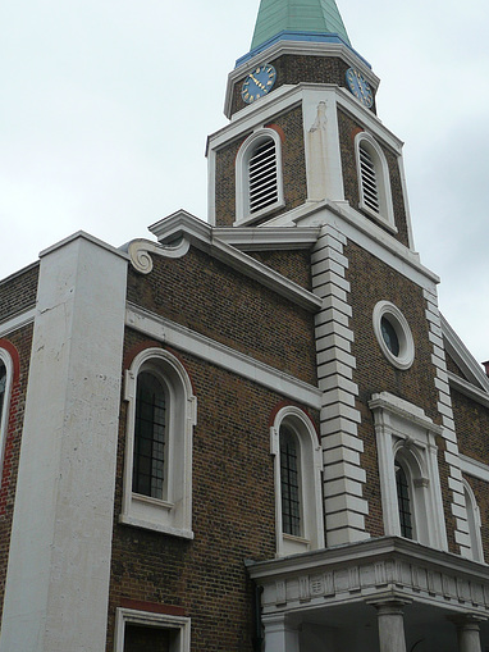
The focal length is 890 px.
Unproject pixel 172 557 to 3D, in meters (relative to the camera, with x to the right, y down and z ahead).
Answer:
(-1.11, 3.56, 13.81)

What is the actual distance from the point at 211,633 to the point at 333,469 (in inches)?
176

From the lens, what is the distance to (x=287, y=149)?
22.7 m

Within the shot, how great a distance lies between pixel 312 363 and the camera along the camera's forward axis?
60.6 feet

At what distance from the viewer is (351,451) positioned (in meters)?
17.6

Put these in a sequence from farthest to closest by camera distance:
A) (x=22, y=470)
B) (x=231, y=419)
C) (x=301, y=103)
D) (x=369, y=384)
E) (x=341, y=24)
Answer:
(x=341, y=24)
(x=301, y=103)
(x=369, y=384)
(x=231, y=419)
(x=22, y=470)

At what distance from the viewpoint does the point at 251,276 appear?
17523 mm

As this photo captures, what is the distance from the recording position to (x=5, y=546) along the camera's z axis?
501 inches

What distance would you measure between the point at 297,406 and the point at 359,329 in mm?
2922

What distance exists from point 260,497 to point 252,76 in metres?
13.8

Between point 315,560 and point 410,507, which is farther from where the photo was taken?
point 410,507

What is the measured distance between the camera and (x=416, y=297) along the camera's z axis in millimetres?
22403

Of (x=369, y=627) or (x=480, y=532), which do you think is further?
(x=480, y=532)

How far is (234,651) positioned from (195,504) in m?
2.38

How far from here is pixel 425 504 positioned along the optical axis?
1957 centimetres

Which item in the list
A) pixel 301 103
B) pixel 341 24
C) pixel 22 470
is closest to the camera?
pixel 22 470

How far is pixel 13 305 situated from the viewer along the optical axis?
48.9ft

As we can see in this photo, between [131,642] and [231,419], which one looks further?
[231,419]

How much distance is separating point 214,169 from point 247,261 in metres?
8.09

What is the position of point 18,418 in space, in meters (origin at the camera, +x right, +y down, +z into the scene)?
(-3.44, 1.40, 13.64)

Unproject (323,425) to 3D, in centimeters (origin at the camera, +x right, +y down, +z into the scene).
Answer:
(159, 201, 1792)

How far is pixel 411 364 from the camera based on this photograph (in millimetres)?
20871

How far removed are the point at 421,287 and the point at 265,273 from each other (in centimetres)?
660
